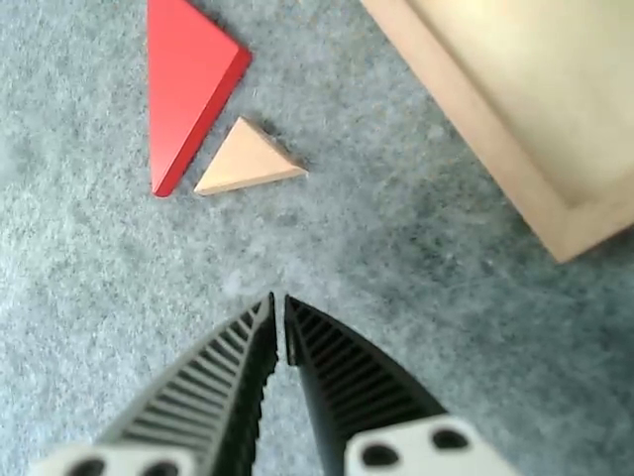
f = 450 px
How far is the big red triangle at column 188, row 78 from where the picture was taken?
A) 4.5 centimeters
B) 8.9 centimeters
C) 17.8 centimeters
C
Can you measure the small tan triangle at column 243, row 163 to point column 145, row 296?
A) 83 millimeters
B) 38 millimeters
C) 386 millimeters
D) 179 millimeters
A
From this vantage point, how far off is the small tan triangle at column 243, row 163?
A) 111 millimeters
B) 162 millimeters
B
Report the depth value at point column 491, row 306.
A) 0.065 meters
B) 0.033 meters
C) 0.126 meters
C
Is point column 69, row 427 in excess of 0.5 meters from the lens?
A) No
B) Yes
A
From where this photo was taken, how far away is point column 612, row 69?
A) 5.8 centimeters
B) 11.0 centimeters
B
